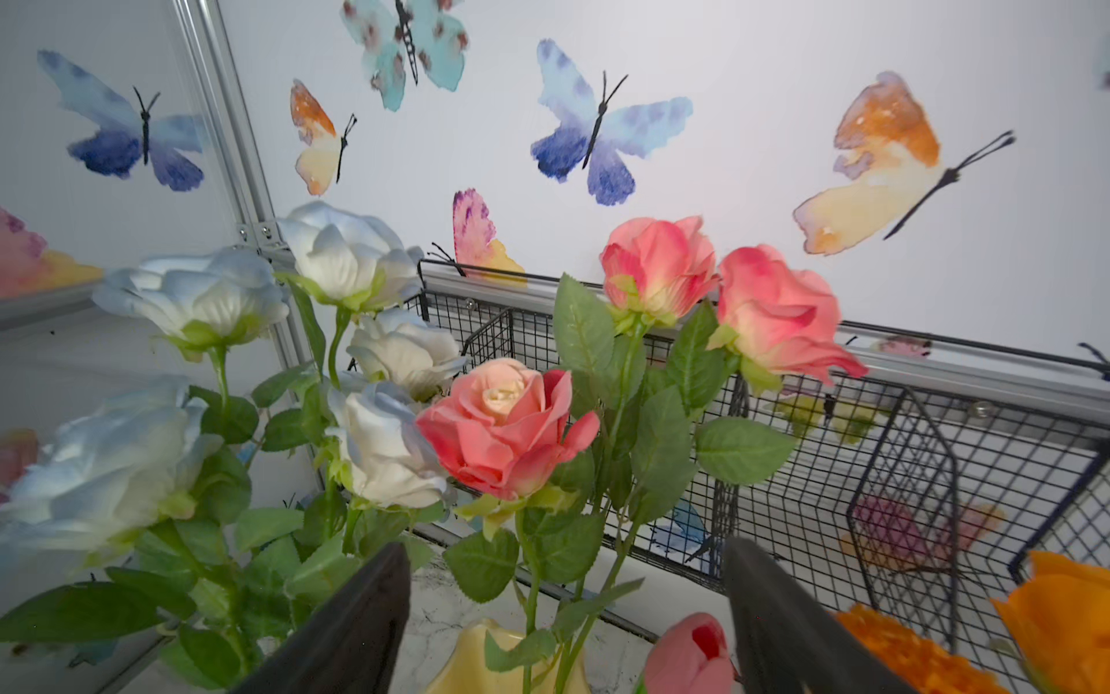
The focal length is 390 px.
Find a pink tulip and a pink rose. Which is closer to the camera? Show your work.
Pink tulip: at (657, 256), depth ≈ 22.6 cm
Pink rose: at (776, 309), depth ≈ 19.8 cm
Depths: 19.8 < 22.6
Answer: pink rose
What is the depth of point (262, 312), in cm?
24.7
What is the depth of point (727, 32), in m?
0.276
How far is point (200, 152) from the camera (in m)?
0.444
